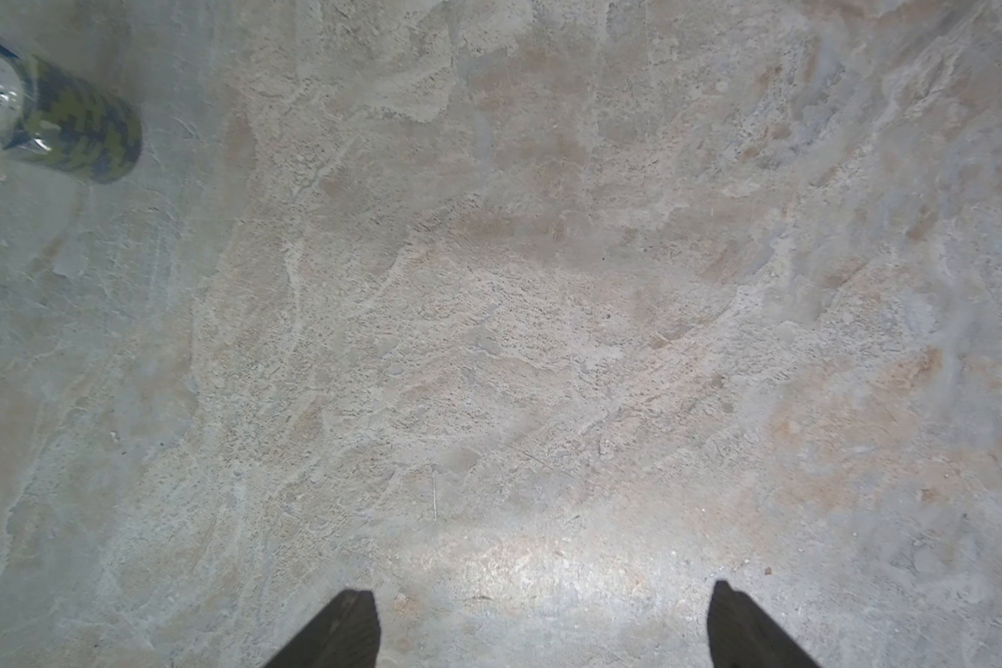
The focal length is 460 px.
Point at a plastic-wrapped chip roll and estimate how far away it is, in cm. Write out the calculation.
Position in the image: (21, 111)
Endpoints: (18, 159), (56, 66)
Size in pixels = √((56 − 18)² + (159 − 66)²) = 100 px
True size ≈ 3.7 cm
Depth = focal length × true size / size in pixels = 460 × 3.7 / 100 = 17.0 cm
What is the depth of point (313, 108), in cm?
21.1
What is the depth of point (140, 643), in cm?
23.0
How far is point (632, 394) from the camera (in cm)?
22.3
